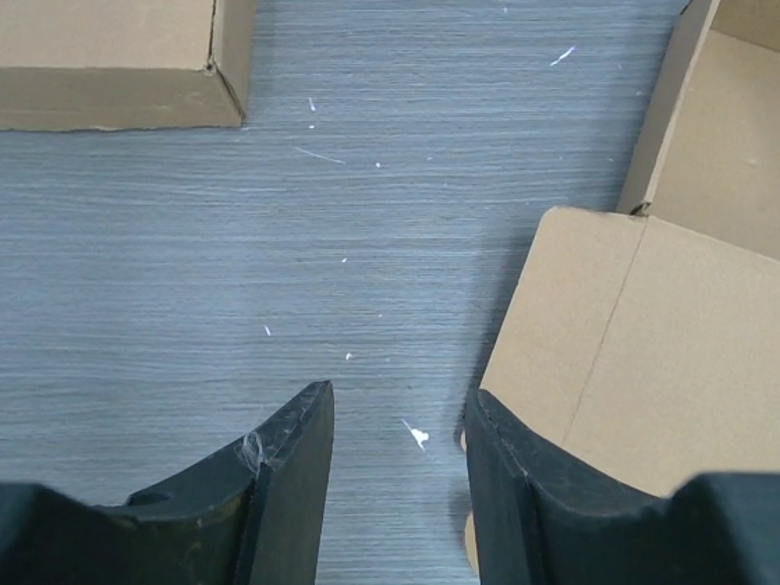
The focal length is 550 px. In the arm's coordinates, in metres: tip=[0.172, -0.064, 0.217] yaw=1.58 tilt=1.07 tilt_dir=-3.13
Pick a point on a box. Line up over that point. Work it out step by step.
Box: pixel (46, 61)
Where the gripper would land: (394, 417)
Gap right in the image ~ -0.212 m
Gap up in the image ~ 0.206 m
Image right, in the arm's axes = (cos(yaw), sin(yaw)) = (cos(1.58), sin(1.58)) = (-0.009, 1.000)
Image up, in the arm's axes = (-sin(yaw), cos(yaw)) = (-1.000, -0.009)
Move = gap right * image right + gap up * image up = -0.212 * (-0.009, 1.000) + 0.206 * (-1.000, -0.009) = (-0.204, -0.214) m
New position = tip + move = (0.172, -0.064) + (-0.204, -0.214) = (-0.032, -0.278) m
Length of the move = sqrt((-0.204)**2 + (-0.214)**2) = 0.296 m
Lined up before the move (within 0.02 m)? 0.296 >= 0.02, so no
